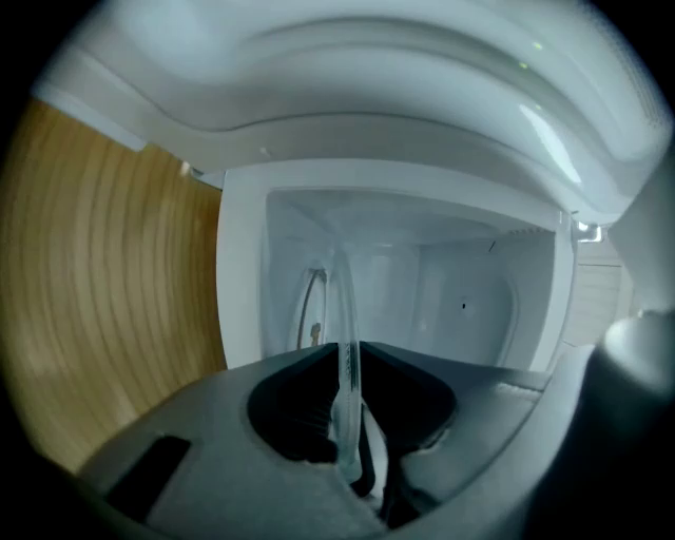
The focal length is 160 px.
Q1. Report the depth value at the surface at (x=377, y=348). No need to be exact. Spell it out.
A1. nine centimetres

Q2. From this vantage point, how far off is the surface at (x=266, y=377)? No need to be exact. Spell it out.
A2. six centimetres

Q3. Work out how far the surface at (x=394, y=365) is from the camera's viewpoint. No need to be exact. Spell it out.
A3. seven centimetres

